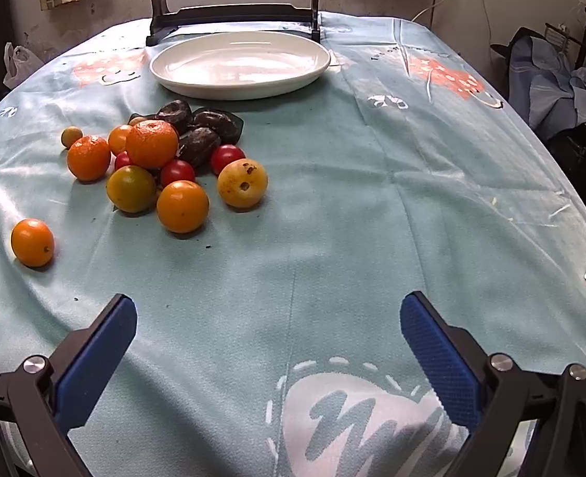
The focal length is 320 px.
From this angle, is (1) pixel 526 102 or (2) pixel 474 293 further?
(1) pixel 526 102

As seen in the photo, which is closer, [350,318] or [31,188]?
[350,318]

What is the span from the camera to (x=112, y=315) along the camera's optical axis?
0.090 m

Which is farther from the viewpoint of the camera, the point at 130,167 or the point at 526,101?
the point at 526,101

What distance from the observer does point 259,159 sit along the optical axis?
0.936 feet

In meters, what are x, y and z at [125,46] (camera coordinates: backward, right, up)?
(-0.528, -0.359, 0.407)

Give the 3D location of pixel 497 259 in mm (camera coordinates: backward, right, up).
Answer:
(-210, 158, -20)

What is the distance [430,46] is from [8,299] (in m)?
0.766

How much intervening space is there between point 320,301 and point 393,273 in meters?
0.054

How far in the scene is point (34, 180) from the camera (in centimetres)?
25.8

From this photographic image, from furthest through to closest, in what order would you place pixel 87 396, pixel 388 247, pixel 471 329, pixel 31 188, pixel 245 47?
1. pixel 245 47
2. pixel 31 188
3. pixel 388 247
4. pixel 471 329
5. pixel 87 396

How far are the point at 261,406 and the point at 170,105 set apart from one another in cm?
30.8

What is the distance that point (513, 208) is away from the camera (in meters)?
0.252

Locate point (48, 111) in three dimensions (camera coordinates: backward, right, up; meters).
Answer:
(-0.349, -0.369, 0.182)

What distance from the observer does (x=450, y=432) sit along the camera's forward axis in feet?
0.435

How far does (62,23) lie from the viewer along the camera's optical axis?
963 millimetres

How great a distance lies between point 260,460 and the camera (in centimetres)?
12.1

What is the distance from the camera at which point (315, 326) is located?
0.183 meters

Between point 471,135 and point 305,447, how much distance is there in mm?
352

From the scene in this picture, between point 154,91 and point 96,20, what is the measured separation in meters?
1.205

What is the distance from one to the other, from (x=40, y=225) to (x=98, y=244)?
0.171 feet

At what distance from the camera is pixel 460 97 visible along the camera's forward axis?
38.4 centimetres

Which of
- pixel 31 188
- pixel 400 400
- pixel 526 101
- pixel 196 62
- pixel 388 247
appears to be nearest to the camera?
pixel 400 400
